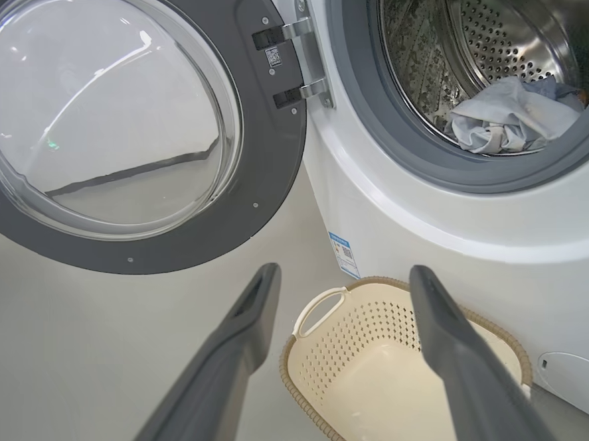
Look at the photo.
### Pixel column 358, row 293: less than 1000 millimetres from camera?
yes

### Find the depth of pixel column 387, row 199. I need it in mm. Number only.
444

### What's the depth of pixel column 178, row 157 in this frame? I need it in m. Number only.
0.406

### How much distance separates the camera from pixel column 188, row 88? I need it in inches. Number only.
14.7

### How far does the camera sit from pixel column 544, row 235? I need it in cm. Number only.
28.0

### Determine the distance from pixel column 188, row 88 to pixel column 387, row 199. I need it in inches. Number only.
11.1

